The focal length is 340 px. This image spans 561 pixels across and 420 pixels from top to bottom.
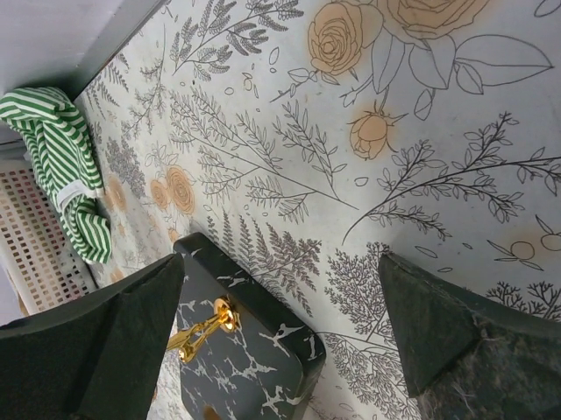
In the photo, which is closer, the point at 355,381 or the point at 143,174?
the point at 355,381

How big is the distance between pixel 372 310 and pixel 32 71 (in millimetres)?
401

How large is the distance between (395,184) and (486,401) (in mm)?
83

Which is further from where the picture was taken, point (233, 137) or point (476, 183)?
point (233, 137)

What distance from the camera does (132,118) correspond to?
0.284 m

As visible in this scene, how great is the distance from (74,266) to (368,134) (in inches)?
24.36

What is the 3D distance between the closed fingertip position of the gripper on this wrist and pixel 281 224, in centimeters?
4.7

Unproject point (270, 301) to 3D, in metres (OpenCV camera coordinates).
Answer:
(-0.008, 0.056, 0.221)

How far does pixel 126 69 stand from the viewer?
262mm

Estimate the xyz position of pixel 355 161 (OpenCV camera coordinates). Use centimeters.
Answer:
(3.1, -2.2, 14.6)

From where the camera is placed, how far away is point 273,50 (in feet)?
0.515

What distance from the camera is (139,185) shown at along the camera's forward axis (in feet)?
1.051

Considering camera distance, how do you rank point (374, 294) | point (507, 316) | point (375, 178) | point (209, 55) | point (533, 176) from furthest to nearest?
point (209, 55) > point (374, 294) > point (375, 178) > point (533, 176) > point (507, 316)

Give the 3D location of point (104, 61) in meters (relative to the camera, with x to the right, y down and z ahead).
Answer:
(-0.158, -0.135, 0.299)

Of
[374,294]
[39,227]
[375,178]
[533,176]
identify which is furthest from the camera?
[39,227]

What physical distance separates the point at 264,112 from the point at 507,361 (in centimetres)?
14.6

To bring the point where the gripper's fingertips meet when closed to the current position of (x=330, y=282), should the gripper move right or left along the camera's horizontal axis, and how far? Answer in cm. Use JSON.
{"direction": "right", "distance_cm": 2.6}

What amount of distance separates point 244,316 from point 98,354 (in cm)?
14.6

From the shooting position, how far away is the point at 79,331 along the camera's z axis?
2.87 inches

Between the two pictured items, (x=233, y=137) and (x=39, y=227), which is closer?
(x=233, y=137)

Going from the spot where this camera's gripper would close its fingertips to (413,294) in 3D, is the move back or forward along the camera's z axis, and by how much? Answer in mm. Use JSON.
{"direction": "back", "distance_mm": 41}

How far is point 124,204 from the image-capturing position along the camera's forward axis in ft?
1.205

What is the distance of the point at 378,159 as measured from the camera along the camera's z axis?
0.453 feet

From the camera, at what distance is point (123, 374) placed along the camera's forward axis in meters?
0.092

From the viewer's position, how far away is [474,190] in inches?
4.59

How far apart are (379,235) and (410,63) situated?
0.070 m

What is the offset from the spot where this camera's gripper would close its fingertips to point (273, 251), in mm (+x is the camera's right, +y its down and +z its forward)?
(-5, 4, 59)
